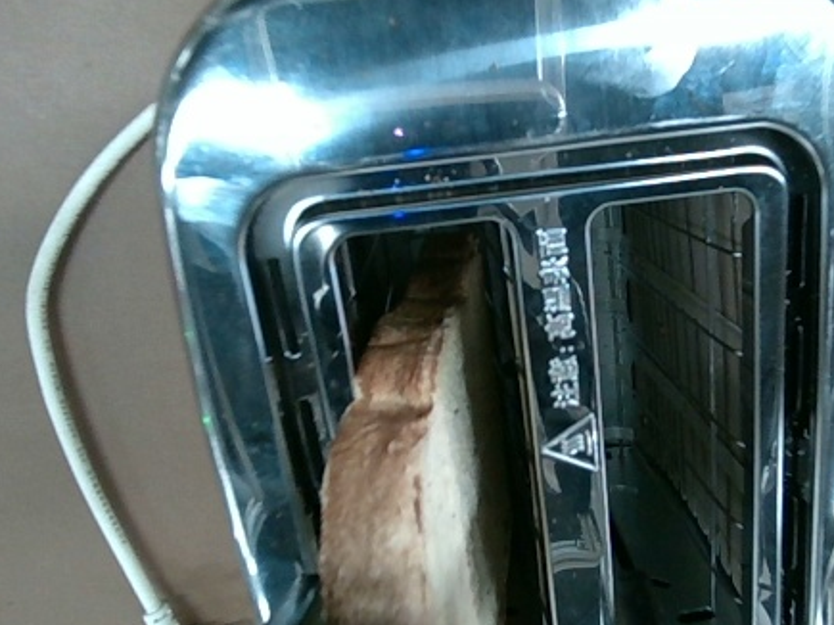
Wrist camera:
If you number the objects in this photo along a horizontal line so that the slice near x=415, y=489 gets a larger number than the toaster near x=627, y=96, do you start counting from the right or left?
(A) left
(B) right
(B)
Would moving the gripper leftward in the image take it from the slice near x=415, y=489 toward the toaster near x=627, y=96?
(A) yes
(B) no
(B)
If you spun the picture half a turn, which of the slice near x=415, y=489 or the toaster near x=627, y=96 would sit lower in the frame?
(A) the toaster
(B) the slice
(A)
